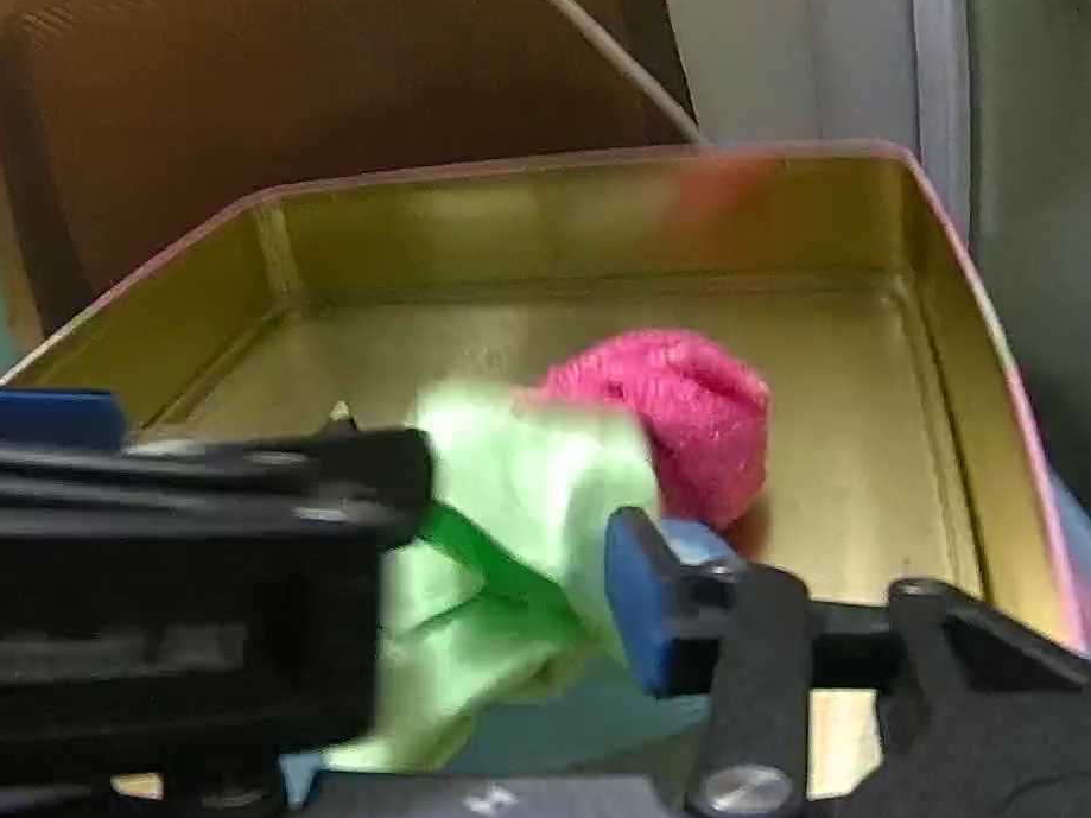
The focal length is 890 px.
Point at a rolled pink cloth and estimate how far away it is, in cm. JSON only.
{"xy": [676, 418], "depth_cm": 23.4}
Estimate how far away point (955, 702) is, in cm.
6.4
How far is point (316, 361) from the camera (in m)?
0.400
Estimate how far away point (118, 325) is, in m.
0.333
